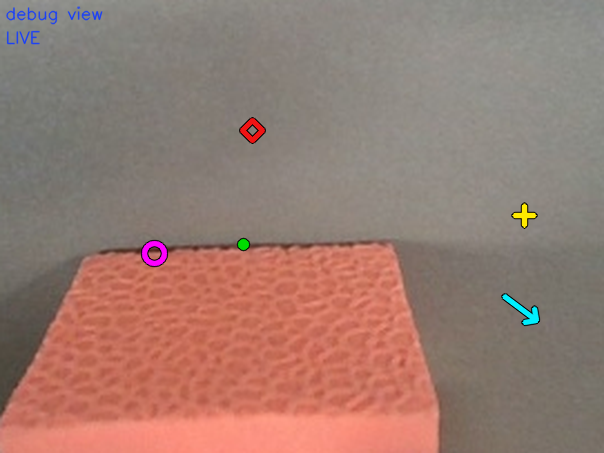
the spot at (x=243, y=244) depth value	17.0 centimetres
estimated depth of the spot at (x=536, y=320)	17.6 centimetres
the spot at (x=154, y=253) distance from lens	16.8 centimetres
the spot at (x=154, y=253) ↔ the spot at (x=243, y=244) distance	1.7 centimetres
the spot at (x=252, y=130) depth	16.2 centimetres
